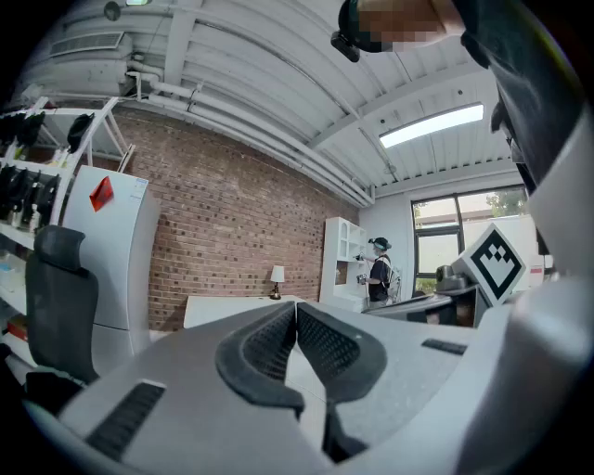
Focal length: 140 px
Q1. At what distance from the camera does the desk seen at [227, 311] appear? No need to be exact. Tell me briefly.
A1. Depth: 97 cm.

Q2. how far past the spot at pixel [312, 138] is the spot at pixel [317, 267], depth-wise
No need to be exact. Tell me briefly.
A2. by 42 cm

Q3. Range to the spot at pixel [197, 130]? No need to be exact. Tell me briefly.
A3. 113 cm from the camera.

